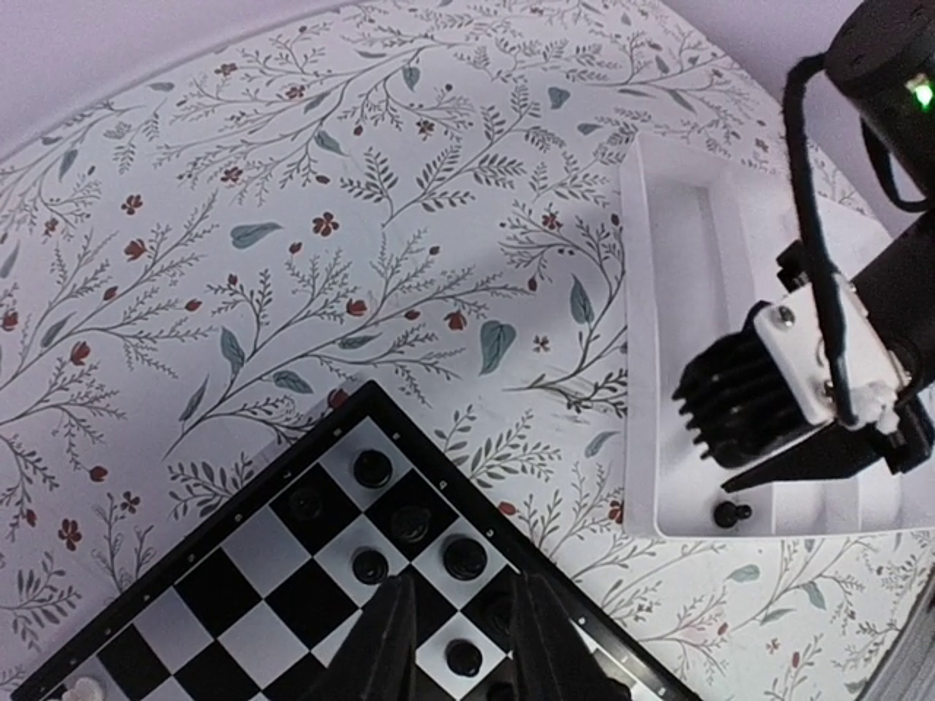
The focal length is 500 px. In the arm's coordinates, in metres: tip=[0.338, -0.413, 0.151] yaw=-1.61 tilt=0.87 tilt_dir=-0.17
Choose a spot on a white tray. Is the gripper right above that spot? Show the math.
White tray: pixel (709, 222)
Spot straight below the gripper: (423, 569)
Gap right in the image ~ 0.205 m
Gap up in the image ~ 0.225 m
Image right, in the arm's axes = (cos(yaw), sin(yaw)) = (cos(-1.61), sin(-1.61)) = (-0.039, -0.999)
Image up, in the arm's axes = (-sin(yaw), cos(yaw)) = (0.999, -0.039)
Move = gap right * image right + gap up * image up = 0.205 * (-0.039, -0.999) + 0.225 * (0.999, -0.039) = (0.217, -0.214) m
Target = tip + move = (0.338, -0.413) + (0.217, -0.214) = (0.555, -0.627) m
Length of the move = sqrt(0.217**2 + (-0.214)**2) = 0.305 m
Lined up (within 0.02 m)? 0.305 >= 0.02, so no
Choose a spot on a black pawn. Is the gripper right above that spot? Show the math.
Black pawn: pixel (465, 555)
Spot straight below the gripper: (423, 569)
Gap right in the image ~ 0.019 m
Gap up in the image ~ 0.007 m
Image right, in the arm's axes = (cos(yaw), sin(yaw)) = (cos(-1.61), sin(-1.61)) = (-0.039, -0.999)
Image up, in the arm's axes = (-sin(yaw), cos(yaw)) = (0.999, -0.039)
Move = gap right * image right + gap up * image up = 0.019 * (-0.039, -0.999) + 0.007 * (0.999, -0.039) = (0.006, -0.019) m
Target = tip + move = (0.338, -0.413) + (0.006, -0.019) = (0.344, -0.432) m
Length of the move = sqrt(0.006**2 + (-0.019)**2) = 0.01992 m
Lined up (within 0.02 m)? 0.01992 < 0.02, so yes
